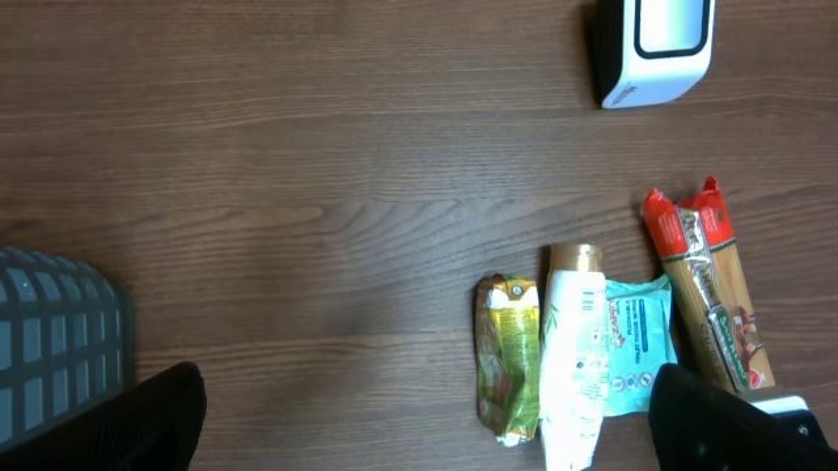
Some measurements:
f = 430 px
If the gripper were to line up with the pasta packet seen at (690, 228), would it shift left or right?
Right
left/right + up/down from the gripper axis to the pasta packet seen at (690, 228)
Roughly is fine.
26cm to the right, 10cm down
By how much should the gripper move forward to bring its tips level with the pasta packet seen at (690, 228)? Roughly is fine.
~30cm
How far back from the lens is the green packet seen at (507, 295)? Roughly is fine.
~36cm
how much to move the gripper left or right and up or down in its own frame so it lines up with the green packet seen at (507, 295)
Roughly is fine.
7cm to the right, 13cm down
